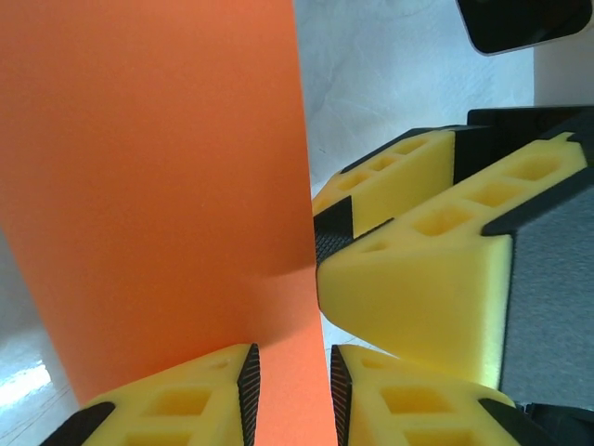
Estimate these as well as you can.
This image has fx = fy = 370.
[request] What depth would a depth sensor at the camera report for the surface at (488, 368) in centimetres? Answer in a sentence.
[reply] The camera is separated from the surface at (488, 368) by 7.0 cm.
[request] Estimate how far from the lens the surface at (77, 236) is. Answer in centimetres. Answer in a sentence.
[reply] Relative to the camera, the surface at (77, 236) sits at a depth of 6.8 cm.
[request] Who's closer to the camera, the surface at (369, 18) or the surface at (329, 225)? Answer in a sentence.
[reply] Comparing the surface at (369, 18) and the surface at (329, 225), the smaller distance from the camera belongs to the surface at (329, 225).
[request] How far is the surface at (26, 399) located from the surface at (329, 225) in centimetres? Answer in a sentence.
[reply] The surface at (26, 399) and the surface at (329, 225) are 9.7 cm apart.
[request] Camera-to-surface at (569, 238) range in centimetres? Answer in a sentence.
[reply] The z-distance from the camera to the surface at (569, 238) is 6.4 cm.
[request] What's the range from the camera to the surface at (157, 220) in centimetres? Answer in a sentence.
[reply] Measured from the camera, the surface at (157, 220) is 7.4 cm away.
